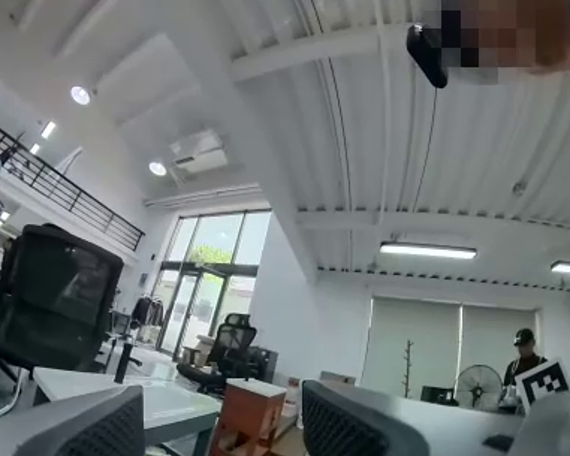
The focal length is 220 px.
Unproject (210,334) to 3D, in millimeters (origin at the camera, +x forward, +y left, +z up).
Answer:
(4607, 1668, -2445)

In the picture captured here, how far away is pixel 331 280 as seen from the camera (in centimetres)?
445.4

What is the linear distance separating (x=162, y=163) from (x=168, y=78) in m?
2.589

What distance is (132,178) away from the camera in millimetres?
6388

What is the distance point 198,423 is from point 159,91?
625.0 centimetres

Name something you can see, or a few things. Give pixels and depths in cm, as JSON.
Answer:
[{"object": "table", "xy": [183, 404], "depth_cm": 64.2}, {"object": "wooden cabinet", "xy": [249, 425], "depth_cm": 132.5}]

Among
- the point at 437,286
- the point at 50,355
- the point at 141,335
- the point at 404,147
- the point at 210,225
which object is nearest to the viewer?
the point at 50,355

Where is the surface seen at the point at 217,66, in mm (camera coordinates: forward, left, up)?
(1363, 383, 1100)

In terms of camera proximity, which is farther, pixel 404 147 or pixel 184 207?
pixel 184 207

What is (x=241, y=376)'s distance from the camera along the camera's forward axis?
185.7 centimetres

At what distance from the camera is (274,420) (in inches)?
62.31

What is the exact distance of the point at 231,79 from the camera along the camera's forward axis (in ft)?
4.888

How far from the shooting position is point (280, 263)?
192.65 inches

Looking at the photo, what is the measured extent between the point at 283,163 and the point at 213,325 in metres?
4.075

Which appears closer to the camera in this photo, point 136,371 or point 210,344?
point 136,371

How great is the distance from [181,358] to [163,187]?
5617 mm

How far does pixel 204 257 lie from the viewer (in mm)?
5915

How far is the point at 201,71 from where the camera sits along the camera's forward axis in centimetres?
136.4
